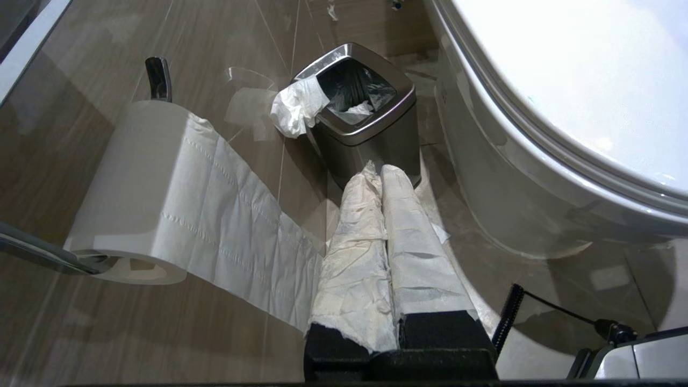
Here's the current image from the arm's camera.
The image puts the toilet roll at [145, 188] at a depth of 7.7 in.
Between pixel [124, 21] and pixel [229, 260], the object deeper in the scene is pixel [124, 21].
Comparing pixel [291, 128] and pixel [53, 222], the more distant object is pixel [291, 128].
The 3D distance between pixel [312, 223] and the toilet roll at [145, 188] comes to 22.8 in.
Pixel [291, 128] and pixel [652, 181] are 19.8 in apart.
